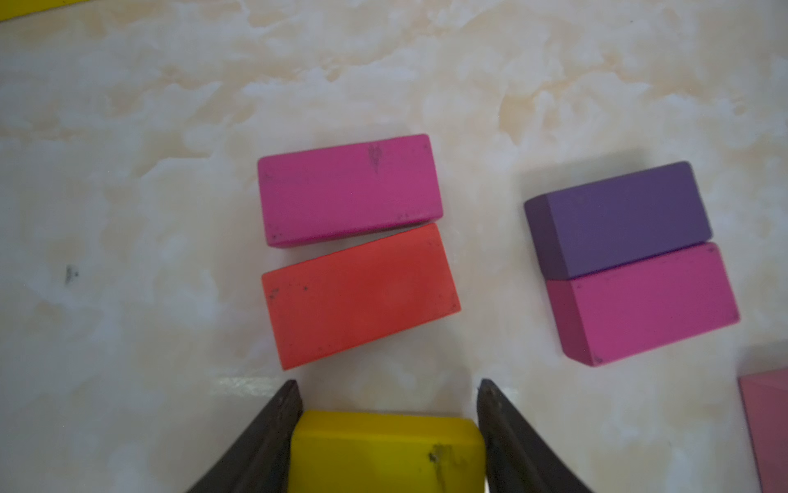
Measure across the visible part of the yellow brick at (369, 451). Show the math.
Actual size ~ 5.7 cm
Edge pixels: (291, 451), (484, 451)
Size in the image = 484 - 291 = 193 px
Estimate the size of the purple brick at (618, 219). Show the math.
Actual size ~ 6.2 cm
Edge pixels: (534, 242), (700, 198)
Size in the image = sqrt((700 - 534)**2 + (242 - 198)**2) = 172 px
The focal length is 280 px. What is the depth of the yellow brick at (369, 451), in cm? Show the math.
Distance from the camera = focal length * actual size / size in the image = 280 * 5.7 / 193 = 8.3 cm
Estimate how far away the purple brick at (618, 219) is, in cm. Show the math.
Distance from the camera = focal length * actual size / size in the image = 280 * 6.2 / 172 = 10.1 cm
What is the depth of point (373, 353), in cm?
10.2
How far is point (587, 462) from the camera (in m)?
0.104
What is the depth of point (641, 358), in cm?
10.9
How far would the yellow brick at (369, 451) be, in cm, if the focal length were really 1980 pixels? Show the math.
Distance from the camera = focal length * actual size / size in the image = 1980 * 5.7 / 193 = 58.5 cm
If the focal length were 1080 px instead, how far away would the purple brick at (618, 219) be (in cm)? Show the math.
Distance from the camera = focal length * actual size / size in the image = 1080 * 6.2 / 172 = 38.9 cm
